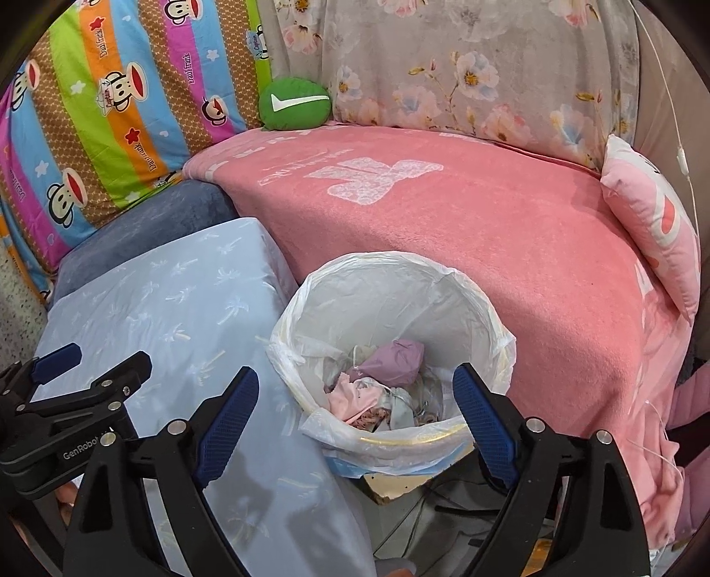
What is the Euclidean distance between the surface at 272,91 and the surface at 502,461, in millimetres? Digits only.
1437
What is the Euclidean distance between the surface at 235,350 and the surface at 186,416, in millimetres? Digits only.
95
What is the Euclidean distance between the surface at 314,383 and the surface at 267,426, in millimetres? Digits only.
90
The surface at 235,350 and the surface at 502,461: which is further from the camera?
surface at 235,350
how far away is the surface at 297,473 from the camera in this shot
Report lengths in millimetres. Digits only.
189
